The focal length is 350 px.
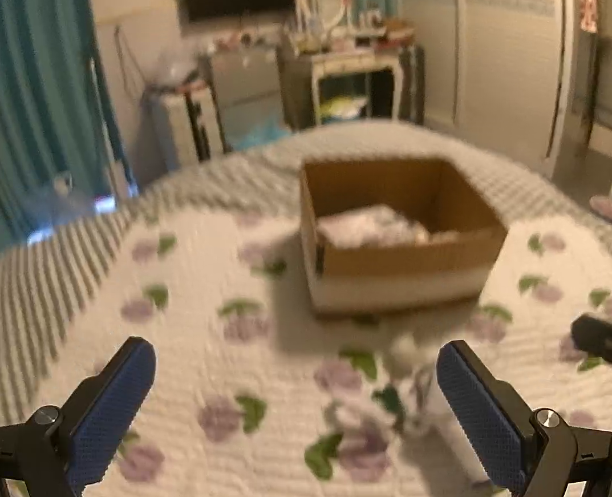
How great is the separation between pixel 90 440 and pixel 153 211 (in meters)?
0.521

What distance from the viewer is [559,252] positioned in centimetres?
43.5

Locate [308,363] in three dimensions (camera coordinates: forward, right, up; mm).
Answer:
(344, 3, -117)

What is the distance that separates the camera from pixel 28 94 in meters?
1.389

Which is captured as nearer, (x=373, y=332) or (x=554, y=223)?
(x=373, y=332)

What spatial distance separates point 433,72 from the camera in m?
2.414

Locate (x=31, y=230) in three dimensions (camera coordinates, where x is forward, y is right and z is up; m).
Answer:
(1.723, -1.720, 0.109)

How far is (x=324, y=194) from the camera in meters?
0.488

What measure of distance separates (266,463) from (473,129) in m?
2.678

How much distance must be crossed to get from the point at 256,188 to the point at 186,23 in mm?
1773

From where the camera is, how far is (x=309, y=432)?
0.286 meters

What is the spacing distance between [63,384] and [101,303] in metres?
0.127

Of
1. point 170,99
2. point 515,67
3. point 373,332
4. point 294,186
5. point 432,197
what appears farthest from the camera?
point 515,67

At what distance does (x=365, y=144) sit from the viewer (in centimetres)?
72.3

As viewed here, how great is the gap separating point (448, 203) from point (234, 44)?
5.775ft

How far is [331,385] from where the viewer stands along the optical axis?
324mm

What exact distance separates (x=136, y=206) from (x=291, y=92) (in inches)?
71.74

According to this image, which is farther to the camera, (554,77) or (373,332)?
(554,77)

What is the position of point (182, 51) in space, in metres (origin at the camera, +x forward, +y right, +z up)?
(1.684, -0.689, 1.119)

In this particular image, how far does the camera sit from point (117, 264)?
45.2 centimetres

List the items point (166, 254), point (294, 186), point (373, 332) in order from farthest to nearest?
point (294, 186) → point (166, 254) → point (373, 332)

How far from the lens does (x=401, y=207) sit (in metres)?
0.518

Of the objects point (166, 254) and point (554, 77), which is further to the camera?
point (554, 77)
